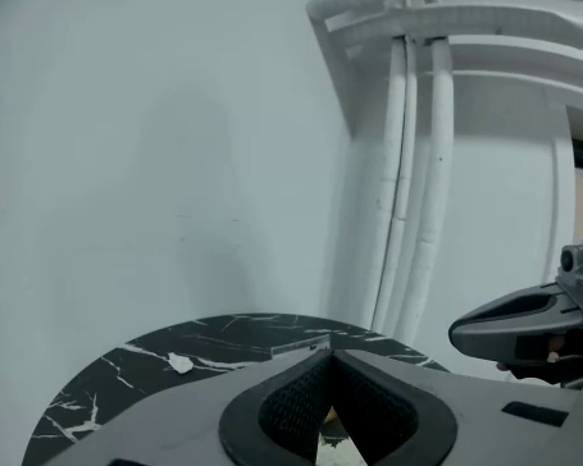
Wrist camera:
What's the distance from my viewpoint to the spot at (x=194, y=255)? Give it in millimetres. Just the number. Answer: 493
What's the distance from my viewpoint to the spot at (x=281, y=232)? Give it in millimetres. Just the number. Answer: 709
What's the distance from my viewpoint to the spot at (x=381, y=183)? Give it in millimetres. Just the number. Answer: 685
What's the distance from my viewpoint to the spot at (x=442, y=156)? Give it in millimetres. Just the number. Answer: 532
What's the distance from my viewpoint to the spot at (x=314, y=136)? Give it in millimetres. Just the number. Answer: 778
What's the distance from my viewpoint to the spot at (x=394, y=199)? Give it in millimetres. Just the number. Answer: 659
